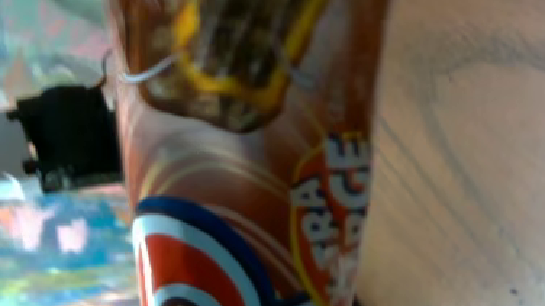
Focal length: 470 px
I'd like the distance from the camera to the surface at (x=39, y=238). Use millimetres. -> 1298 mm.
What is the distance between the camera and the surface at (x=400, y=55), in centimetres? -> 17 cm.
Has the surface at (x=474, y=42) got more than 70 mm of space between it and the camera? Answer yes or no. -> Yes.
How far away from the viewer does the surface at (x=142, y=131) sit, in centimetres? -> 6 cm.
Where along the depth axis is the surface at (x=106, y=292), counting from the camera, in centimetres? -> 158 cm.
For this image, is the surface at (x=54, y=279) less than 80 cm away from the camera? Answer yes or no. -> No.
